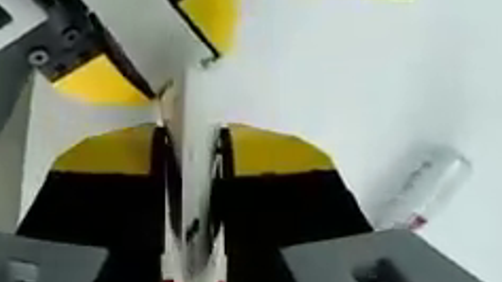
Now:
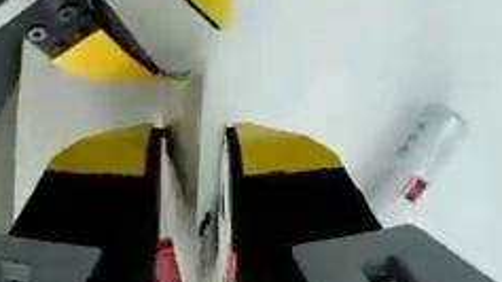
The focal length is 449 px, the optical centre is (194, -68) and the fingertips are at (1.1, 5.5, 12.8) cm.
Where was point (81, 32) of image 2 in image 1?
[82, 57]
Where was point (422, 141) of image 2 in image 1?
[425, 179]
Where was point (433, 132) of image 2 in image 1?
[436, 172]
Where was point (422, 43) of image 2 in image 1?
[435, 83]
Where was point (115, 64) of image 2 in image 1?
[114, 89]
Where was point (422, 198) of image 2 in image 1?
[422, 229]
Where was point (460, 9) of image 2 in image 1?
[474, 51]
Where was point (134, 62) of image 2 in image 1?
[132, 87]
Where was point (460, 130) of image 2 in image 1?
[464, 171]
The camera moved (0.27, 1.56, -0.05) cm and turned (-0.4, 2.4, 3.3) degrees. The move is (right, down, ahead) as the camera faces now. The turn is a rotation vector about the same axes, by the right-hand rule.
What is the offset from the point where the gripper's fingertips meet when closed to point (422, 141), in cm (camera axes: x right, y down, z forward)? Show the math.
In image 1: (425, 179)
Lens distortion: too large to triangulate
Depth ≈ 22.4 cm
Right of the camera ≈ 13.7 cm
Down from the camera ≈ 12.6 cm
From the fingertips = (right, down, depth) - fingertips = (13.7, 12.6, 22.4) - (1.1, 5.5, 12.8) = (12.6, 7.1, 9.6) cm
Would closing now pinch that exact spot? no
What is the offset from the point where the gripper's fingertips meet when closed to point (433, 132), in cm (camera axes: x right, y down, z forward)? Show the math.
In image 1: (436, 172)
Lens distortion: too large to triangulate
Depth ≈ 22.3 cm
Right of the camera ≈ 14.4 cm
Down from the camera ≈ 12.0 cm
From the fingertips = (right, down, depth) - fingertips = (14.4, 12.0, 22.3) - (1.1, 5.5, 12.8) = (13.3, 6.5, 9.5) cm
Would closing now pinch that exact spot? no
